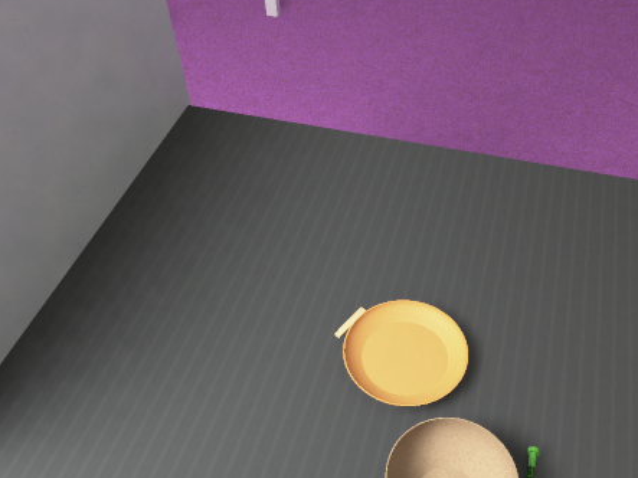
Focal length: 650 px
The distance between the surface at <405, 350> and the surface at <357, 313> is 0.101 m.
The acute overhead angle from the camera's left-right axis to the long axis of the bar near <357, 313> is 49 degrees.
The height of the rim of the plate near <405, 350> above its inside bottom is 0.020 m.
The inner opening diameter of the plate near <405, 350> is 0.184 m.
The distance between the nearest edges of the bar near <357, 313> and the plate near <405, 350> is 0.016 m.
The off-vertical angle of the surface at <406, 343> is 90 degrees.
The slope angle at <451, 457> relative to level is 32 degrees.
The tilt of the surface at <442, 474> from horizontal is 1 degree.
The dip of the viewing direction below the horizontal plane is 47 degrees.
